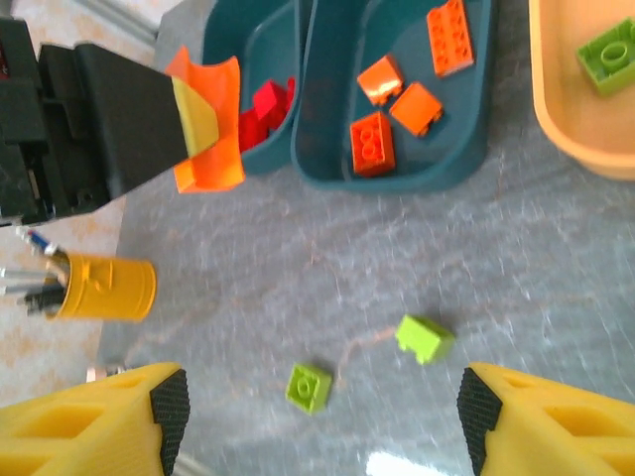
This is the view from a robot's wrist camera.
Relative to the small light green plastic brick @ (420, 336), is a leftward gripper move in the camera view a move toward or away from it?
A. toward
B. away from
=> B.
A crop window starts centred on the image; to bring it closer to the small light green plastic brick @ (420, 336), should it slide right or left?
A. right
B. left
=> A.
